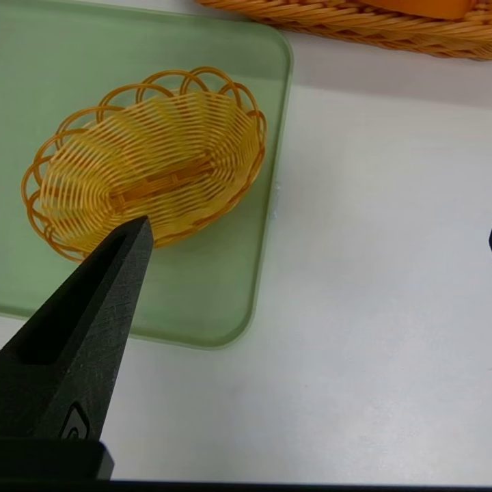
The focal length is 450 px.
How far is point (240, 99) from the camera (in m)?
0.328
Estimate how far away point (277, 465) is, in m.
0.340
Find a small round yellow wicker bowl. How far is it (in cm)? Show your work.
Pixel: (155, 158)
Endpoints: (34, 228), (256, 104)
Apparent size = √((256 - 34)² + (228 - 104)²) = 254 px
Actual size ≈ 18.7 cm
Depth = focal length × actual size / apparent size = 450 × 18.7 / 254 = 33.1 cm
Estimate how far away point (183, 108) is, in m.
0.338
